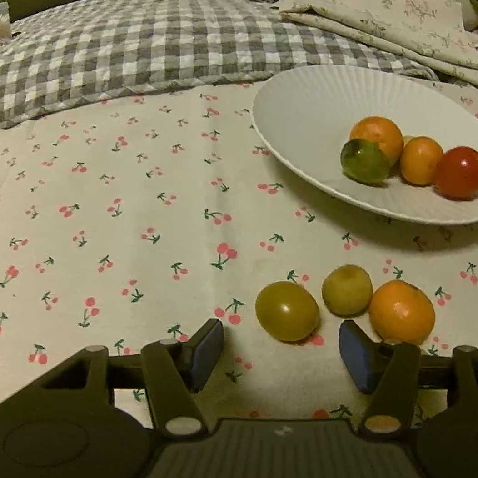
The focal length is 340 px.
Is the width of the green fruit at (349, 286) above 0.6 in? Answer: yes
I'm trying to figure out if the white ribbed plate at (306, 110) or the red tomato at (460, 176) is closer to the camera. Which? Answer: red tomato
what's the real distance the white ribbed plate at (306, 110) to the green fruit at (349, 286)
(Unit: inches) Leave out the unit. Answer: 6.7
